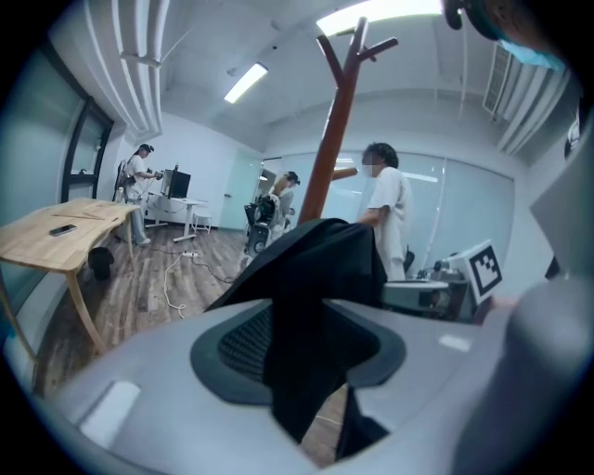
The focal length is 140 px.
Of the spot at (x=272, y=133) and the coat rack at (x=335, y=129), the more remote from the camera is the spot at (x=272, y=133).
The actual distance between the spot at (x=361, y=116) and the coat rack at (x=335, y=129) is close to 3.24 m.
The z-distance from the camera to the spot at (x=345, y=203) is 2.31 m.
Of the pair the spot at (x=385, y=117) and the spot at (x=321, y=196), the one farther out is the spot at (x=385, y=117).
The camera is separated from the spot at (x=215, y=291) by 1.47 m.
